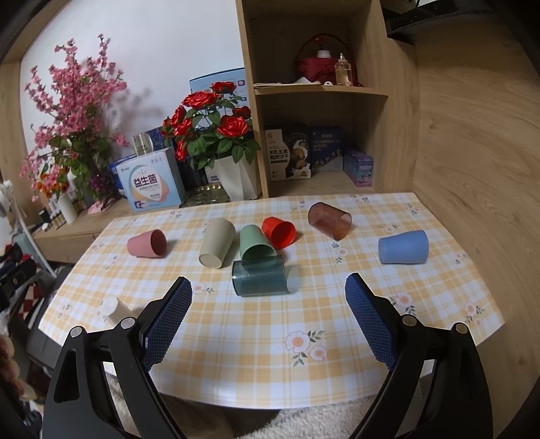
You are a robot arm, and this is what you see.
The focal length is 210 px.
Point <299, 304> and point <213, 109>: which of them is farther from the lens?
point <213, 109>
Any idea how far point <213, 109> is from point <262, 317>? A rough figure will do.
approx. 51 cm
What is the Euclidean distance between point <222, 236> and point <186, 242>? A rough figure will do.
approx. 15 cm
